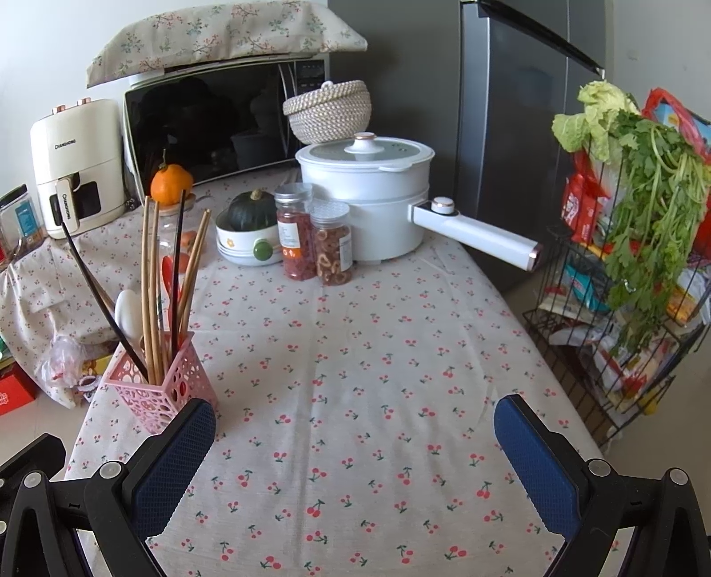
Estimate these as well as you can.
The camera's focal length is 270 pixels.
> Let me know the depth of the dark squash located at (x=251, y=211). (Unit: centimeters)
53.4 centimeters.
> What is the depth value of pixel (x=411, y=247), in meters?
0.563 meters.
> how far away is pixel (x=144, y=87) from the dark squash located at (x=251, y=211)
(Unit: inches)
14.0 inches.
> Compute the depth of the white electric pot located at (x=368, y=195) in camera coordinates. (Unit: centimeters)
47.2 centimeters.
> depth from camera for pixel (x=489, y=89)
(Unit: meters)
0.519 meters.
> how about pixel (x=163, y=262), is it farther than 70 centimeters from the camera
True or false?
False.
